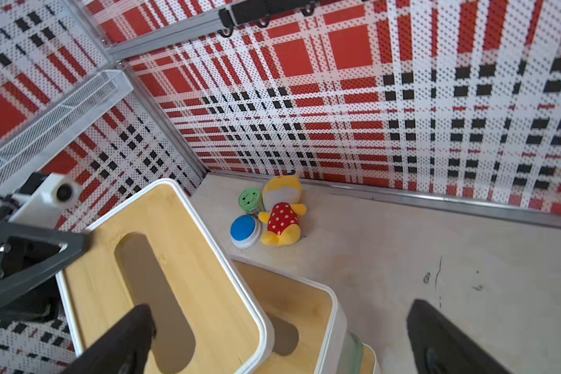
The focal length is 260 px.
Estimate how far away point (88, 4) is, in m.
0.650
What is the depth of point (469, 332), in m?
0.420
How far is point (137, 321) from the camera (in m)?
0.088
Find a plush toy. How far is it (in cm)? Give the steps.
Pixel: (281, 194)
Edges: (279, 176), (285, 245)
Apparent span = √((285 - 279)² + (245 - 176)²) = 69 px
Physical span ≈ 16.7 cm
Depth = focal length · physical span / apparent span = 260 · 16.7 / 69 = 62.9 cm
